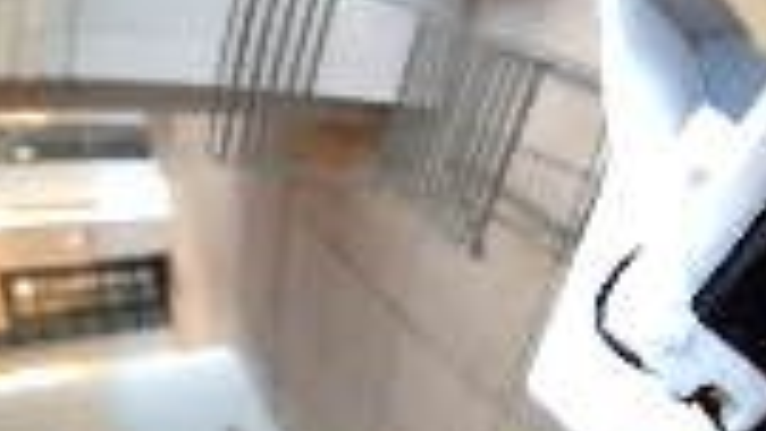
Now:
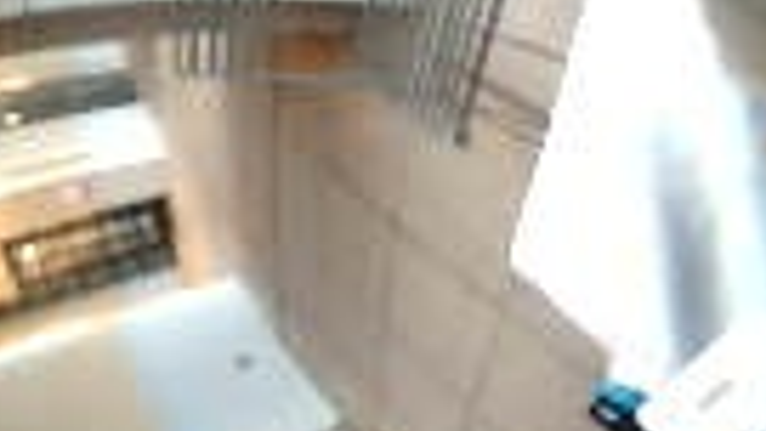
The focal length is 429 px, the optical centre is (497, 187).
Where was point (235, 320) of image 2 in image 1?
[227, 389]
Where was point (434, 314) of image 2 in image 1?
[433, 407]
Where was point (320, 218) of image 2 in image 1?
[325, 300]
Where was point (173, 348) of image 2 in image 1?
[161, 409]
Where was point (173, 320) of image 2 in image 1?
[163, 379]
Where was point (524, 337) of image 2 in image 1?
out of view
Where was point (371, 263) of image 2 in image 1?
[373, 350]
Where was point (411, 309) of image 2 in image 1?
[410, 399]
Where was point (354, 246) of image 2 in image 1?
[357, 331]
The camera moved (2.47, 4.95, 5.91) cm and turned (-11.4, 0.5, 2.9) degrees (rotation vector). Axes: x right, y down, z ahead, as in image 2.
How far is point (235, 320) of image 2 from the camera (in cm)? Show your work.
Match in image 1: (227, 389)
Lens distortion: too large to triangulate
Depth ≈ 349.5 cm
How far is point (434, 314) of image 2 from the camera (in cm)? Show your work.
Match in image 1: (433, 407)
Lens distortion: too large to triangulate
Depth ≈ 178.5 cm
